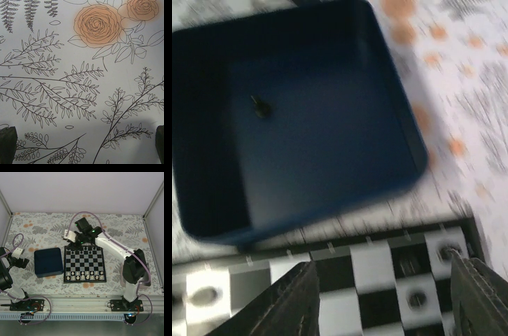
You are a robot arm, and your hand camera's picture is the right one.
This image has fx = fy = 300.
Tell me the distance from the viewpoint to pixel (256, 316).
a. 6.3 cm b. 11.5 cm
a

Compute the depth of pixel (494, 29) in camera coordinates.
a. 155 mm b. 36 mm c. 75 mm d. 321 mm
d

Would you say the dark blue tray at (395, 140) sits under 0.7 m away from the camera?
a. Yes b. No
a

